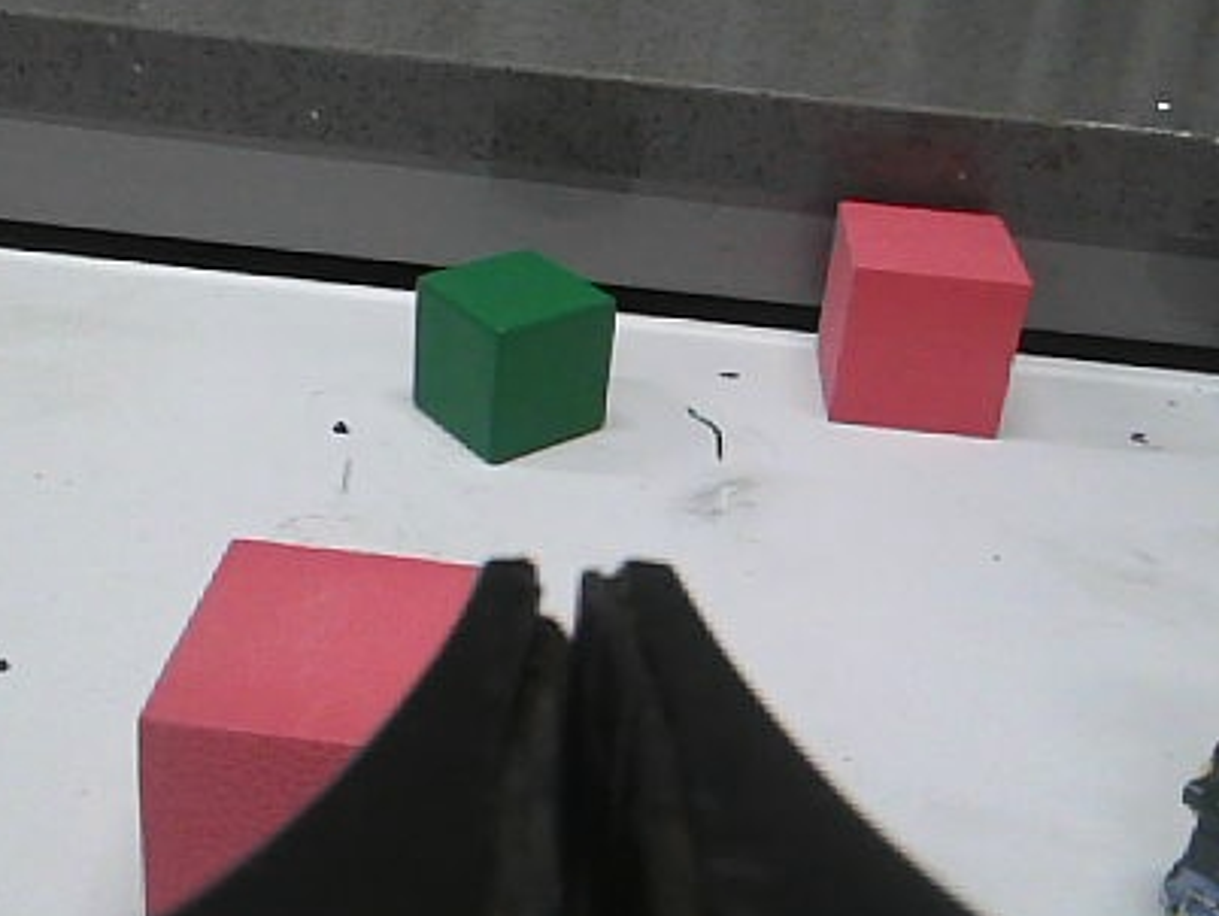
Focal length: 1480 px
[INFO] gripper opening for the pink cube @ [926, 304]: 6.9 cm.
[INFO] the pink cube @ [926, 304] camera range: 49.7 cm.
